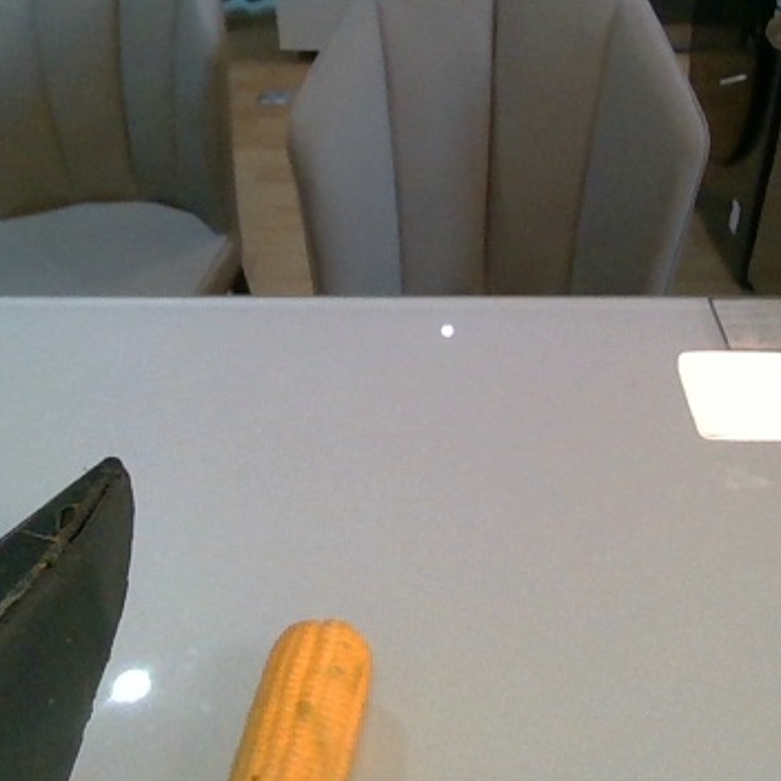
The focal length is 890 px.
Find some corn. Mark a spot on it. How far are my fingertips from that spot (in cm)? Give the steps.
Where the fingertips would meet: pixel (491, 497), depth ~ 10.0 cm
Corn: pixel (311, 700), depth ~ 38.7 cm
Forward = object depth - fingertip depth = 38.7 - 10.0 = 28.7 cm
Right of the fingertips ~ -5.6 cm
Down from the fingertips ~ 15.4 cm
Distance = sqrt(forward**2 + right**2 + down**2) = sqrt(28.7**2 + (-5.6)**2 + 15.4**2) = 33.0 cm
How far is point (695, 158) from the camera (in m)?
0.90
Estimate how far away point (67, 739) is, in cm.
8.6
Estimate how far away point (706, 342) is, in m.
0.74
